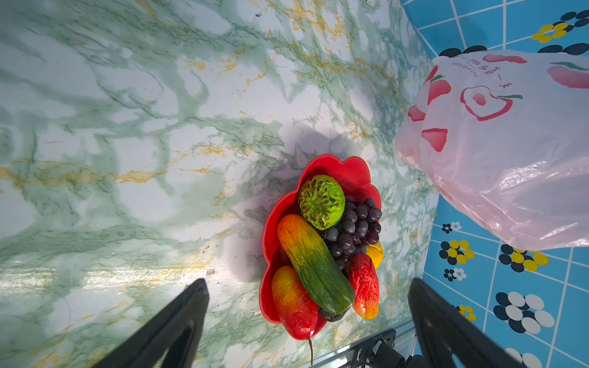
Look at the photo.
Query: Which direction, left or right, do you sweep the yellow fruit at pixel [375, 249] to get it closer to the gripper, as the camera sees it?
Result: Left
Query: Would taping a card over the right half of the image leave the plastic bag at pixel [494, 132] mostly uncovered?
Result: No
